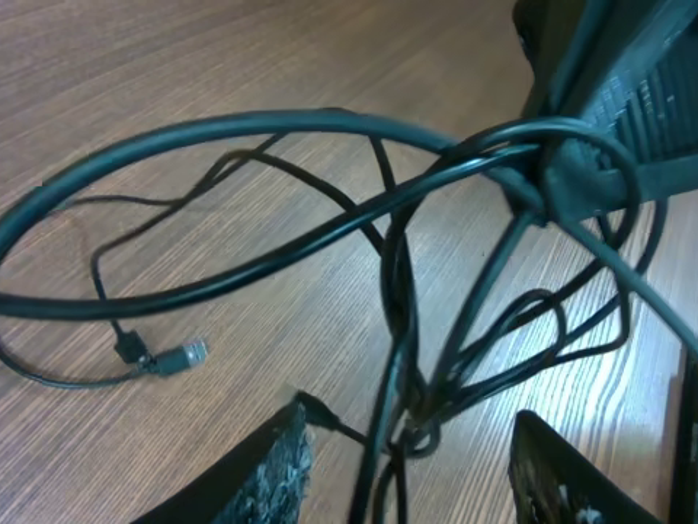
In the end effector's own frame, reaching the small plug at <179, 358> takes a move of 15.2 centimetres to the left, 11.6 centimetres down and 17.4 centimetres forward.
